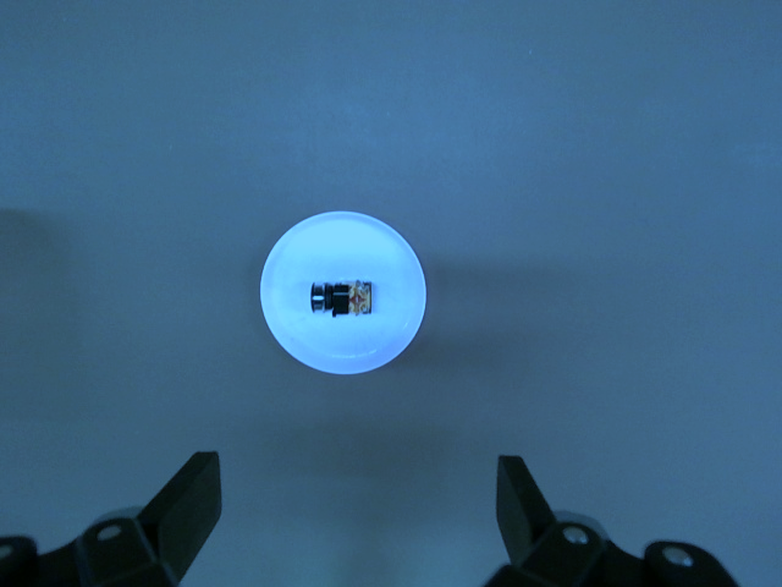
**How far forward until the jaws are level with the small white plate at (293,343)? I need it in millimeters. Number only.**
384

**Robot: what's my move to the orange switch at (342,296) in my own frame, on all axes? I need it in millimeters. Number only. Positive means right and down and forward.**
[-42, -17, +358]

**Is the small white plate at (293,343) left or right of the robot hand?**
left

